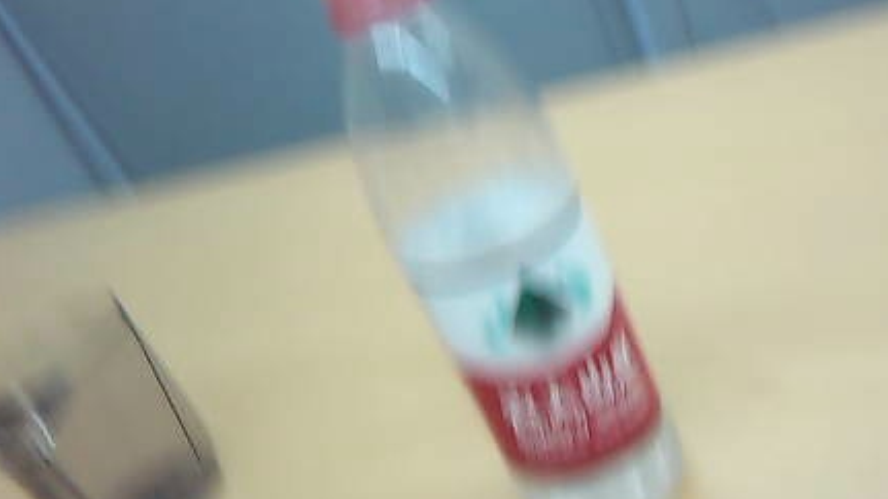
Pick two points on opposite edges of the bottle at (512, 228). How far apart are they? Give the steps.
Actual size ≈ 5.7 cm
Edge pixels: (408, 276), (579, 198)
Size in pixels = √((579 − 408)² + (276 − 198)²) = 188 px
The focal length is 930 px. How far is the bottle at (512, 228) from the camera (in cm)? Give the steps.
Distance from the camera = focal length × actual size ÷ size in pixels = 930 × 5.7 ÷ 188 = 28.2 cm
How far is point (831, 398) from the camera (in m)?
0.36
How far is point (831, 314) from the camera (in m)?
0.40
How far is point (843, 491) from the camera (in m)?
0.32
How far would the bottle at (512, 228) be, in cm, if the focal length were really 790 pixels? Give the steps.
Distance from the camera = focal length × actual size ÷ size in pixels = 790 × 5.7 ÷ 188 = 24.0 cm
